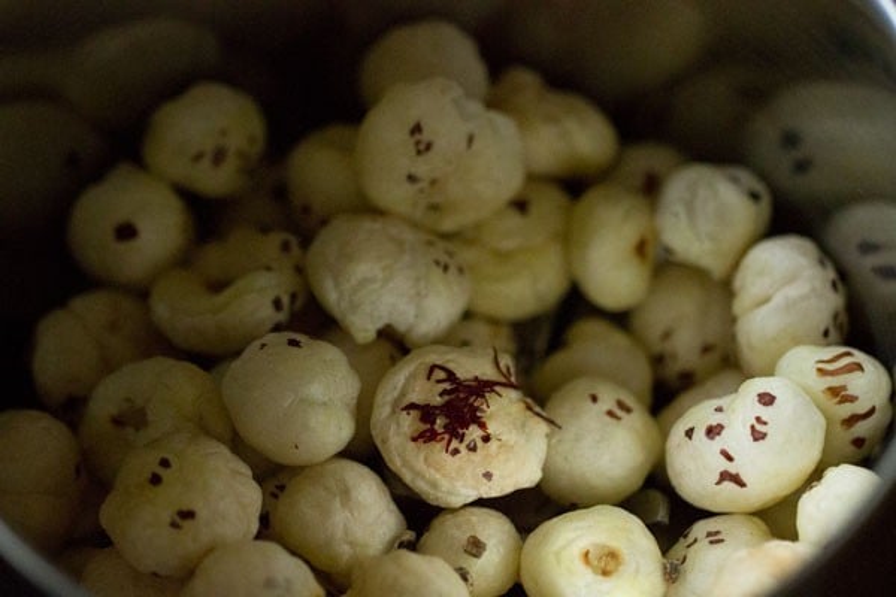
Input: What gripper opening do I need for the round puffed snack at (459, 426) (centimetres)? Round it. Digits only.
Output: 2
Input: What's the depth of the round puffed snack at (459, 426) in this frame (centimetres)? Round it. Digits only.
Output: 23
